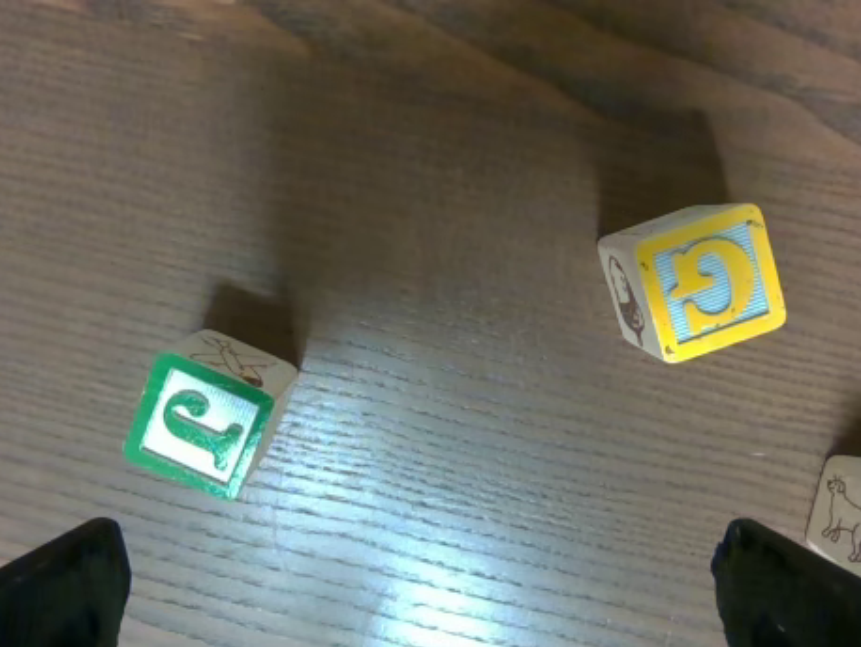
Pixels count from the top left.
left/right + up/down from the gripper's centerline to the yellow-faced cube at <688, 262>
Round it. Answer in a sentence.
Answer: Before approaching the yellow-faced cube at <688, 262>, the arm must first move 6 cm right and 3 cm up.
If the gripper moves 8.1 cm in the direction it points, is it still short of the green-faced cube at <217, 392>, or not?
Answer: no
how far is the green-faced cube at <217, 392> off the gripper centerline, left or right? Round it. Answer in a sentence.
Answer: The side-to-side move that centers the gripper on the green-faced cube at <217, 392> is 5 cm left.
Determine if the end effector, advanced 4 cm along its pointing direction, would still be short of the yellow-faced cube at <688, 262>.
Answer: yes
